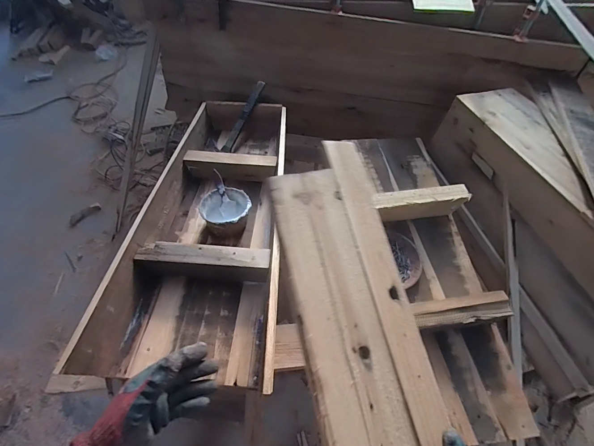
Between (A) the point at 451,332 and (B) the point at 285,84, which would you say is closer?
(A) the point at 451,332

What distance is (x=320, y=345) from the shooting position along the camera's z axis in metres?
0.44

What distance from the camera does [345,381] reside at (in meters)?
0.43

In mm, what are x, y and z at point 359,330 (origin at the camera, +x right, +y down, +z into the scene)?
(95, 163, 466)

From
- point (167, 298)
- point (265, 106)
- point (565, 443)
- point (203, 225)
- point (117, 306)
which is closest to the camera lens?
point (117, 306)

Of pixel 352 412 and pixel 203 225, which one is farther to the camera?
pixel 203 225

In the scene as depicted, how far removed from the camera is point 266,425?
1193 millimetres

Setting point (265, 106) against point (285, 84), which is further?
point (285, 84)

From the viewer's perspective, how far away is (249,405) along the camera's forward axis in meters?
0.69

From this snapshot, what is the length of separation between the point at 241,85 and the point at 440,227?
1081mm

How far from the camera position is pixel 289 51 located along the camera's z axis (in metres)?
1.34

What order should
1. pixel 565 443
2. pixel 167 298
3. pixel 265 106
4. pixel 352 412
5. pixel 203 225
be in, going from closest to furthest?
1. pixel 352 412
2. pixel 167 298
3. pixel 203 225
4. pixel 265 106
5. pixel 565 443

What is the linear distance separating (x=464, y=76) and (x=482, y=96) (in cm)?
22.4

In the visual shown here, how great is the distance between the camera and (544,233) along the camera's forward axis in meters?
0.85

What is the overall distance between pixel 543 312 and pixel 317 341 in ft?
2.66

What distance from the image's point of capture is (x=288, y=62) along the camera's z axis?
1364 mm

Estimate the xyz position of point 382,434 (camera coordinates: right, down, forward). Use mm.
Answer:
(116, 287, 417)

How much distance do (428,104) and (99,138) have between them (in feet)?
7.07

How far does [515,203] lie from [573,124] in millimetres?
315

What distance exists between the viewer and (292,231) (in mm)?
503

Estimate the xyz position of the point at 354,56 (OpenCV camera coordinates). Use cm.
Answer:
(24.9, -72.6, 134.0)

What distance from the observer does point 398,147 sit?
3.639ft

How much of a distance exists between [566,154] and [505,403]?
715 mm
